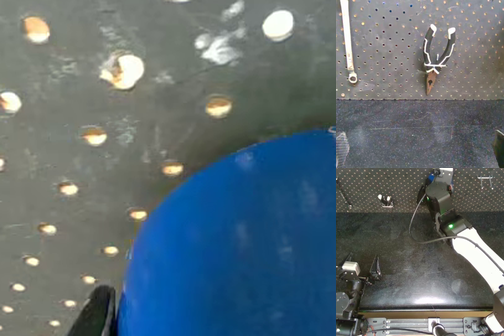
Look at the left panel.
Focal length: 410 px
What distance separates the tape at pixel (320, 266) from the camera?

That's 5.5 centimeters.

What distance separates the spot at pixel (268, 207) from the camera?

That's 6.4 centimeters.

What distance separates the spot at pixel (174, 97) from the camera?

That's 7.5 centimeters.

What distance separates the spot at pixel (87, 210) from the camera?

That's 9.9 centimeters.

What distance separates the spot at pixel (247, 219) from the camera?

That's 6.4 centimeters.

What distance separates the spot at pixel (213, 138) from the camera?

That's 8.2 centimeters.

